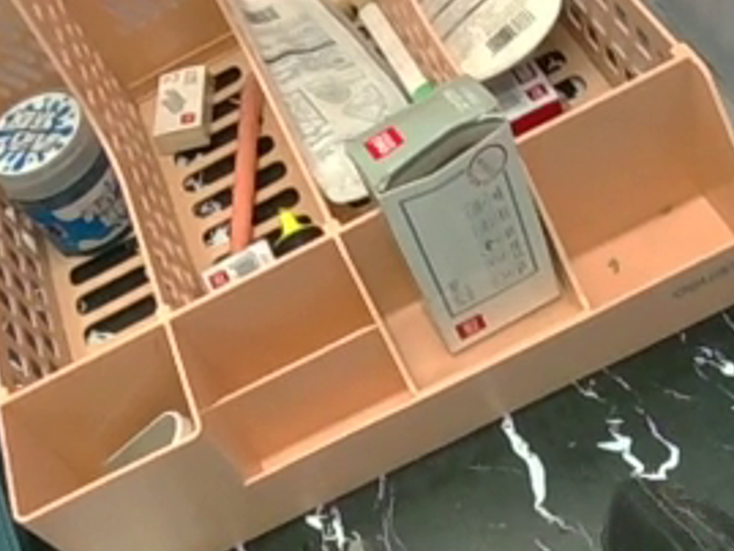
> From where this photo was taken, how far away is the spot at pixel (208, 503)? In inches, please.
Depth: 18 in.
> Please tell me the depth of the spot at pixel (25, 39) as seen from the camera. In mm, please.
Approximately 627 mm.
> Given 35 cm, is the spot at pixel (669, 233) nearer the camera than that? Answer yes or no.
no
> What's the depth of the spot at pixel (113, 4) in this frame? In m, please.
Roughly 0.63 m.
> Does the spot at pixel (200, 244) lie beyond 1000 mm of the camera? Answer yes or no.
no
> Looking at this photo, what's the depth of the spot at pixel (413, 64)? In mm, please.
Maybe 599 mm.
